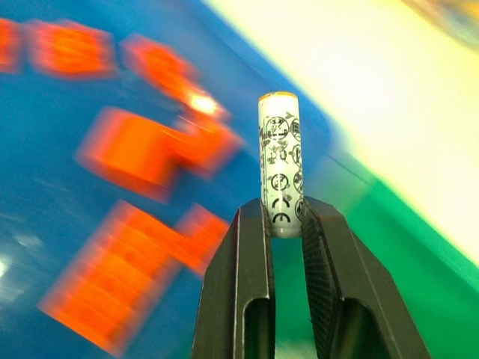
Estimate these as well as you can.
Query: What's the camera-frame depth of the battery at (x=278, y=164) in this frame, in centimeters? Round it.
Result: Approximately 10cm.
